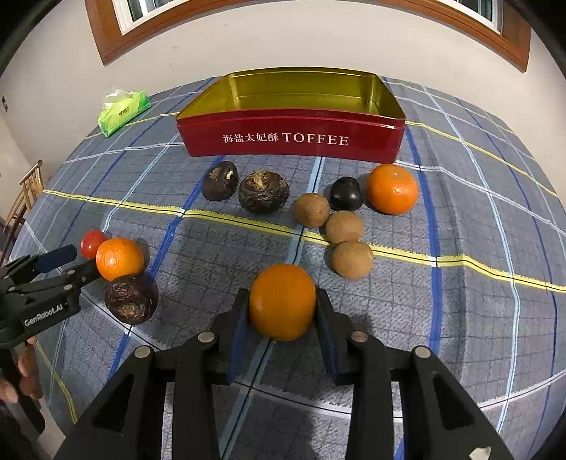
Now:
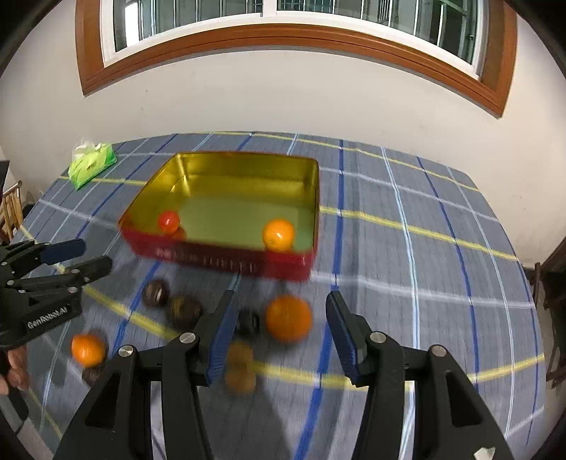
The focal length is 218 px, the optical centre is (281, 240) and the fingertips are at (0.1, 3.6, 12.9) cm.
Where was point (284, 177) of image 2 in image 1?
[341, 94]
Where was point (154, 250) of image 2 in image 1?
[221, 137]
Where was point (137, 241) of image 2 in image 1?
[199, 133]
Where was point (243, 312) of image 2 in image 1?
[340, 184]
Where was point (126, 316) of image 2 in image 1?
[177, 216]
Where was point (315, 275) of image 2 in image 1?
[400, 162]
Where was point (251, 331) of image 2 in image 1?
[355, 202]
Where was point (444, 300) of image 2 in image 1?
[513, 204]
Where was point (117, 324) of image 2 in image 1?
[164, 228]
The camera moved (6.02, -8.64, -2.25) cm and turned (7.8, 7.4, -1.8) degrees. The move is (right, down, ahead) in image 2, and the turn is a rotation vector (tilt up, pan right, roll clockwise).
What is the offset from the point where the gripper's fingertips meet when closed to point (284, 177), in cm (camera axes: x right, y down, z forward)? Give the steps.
Same point in image 1: (341, 94)
Lens distortion: too large to triangulate
Estimated depth ≈ 32.5 cm
Right of the camera ≈ 0.4 cm
Down from the camera ≈ -9.6 cm
From the fingertips = (right, down, depth) − fingertips = (0.4, -9.6, 32.5) − (0.1, 3.6, 12.9) = (0.3, -13.2, 19.6) cm
Between the fingers? no
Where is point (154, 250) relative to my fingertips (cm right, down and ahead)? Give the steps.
Same point in image 1: (221, 137)
Lens distortion: too large to triangulate
Estimated depth ≈ 21.9 cm
Right of the camera ≈ -14.6 cm
Down from the camera ≈ 1.2 cm
From the fingertips = (right, down, depth) − fingertips = (-14.6, 1.2, 21.9) − (0.1, 3.6, 12.9) = (-14.7, -2.4, 9.0) cm
Between the fingers? no
